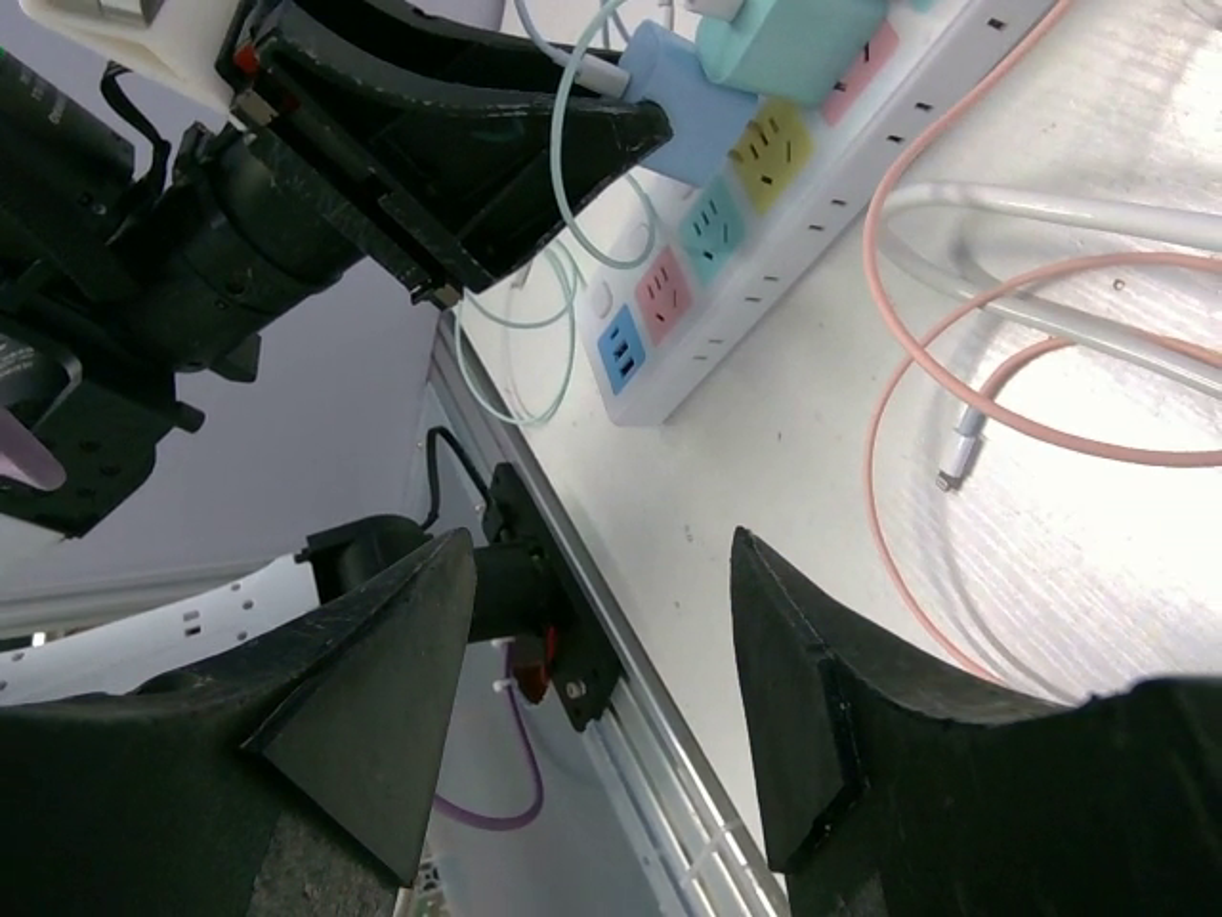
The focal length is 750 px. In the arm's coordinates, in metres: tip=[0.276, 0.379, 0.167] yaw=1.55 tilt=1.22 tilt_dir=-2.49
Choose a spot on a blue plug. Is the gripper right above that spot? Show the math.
Blue plug: at (707, 113)
Where the gripper would land: (1046, 505)
Gap right in the image ≈ -0.081 m
Gap up in the image ≈ 0.130 m
Image right, in the arm's axes = (cos(yaw), sin(yaw)) = (cos(1.55), sin(1.55)) = (0.021, 1.000)
Image up, in the arm's axes = (-sin(yaw), cos(yaw)) = (-1.000, 0.021)
Move = gap right · image right + gap up · image up = -0.081 · (0.021, 1.000) + 0.130 · (-1.000, 0.021) = (-0.132, -0.078) m
New position = tip + move = (0.276, 0.379) + (-0.132, -0.078) = (0.144, 0.301) m
Distance to move = √((-0.132)² + (-0.078)²) = 0.153 m
Lined up (within 0.02 m)? 0.153 ≥ 0.02, so no
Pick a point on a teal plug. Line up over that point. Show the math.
Teal plug: at (787, 48)
Where the gripper would land: (1046, 505)
Gap right in the image ≈ -0.049 m
Gap up in the image ≈ 0.141 m
Image right, in the arm's axes = (cos(yaw), sin(yaw)) = (cos(1.55), sin(1.55)) = (0.021, 1.000)
Image up, in the arm's axes = (-sin(yaw), cos(yaw)) = (-1.000, 0.021)
Move = gap right · image right + gap up · image up = -0.049 · (0.021, 1.000) + 0.141 · (-1.000, 0.021) = (-0.142, -0.046) m
New position = tip + move = (0.276, 0.379) + (-0.142, -0.046) = (0.134, 0.333) m
Distance to move = √((-0.142)² + (-0.046)²) = 0.149 m
Lined up before moving (within 0.02 m)? 0.149 ≥ 0.02, so no
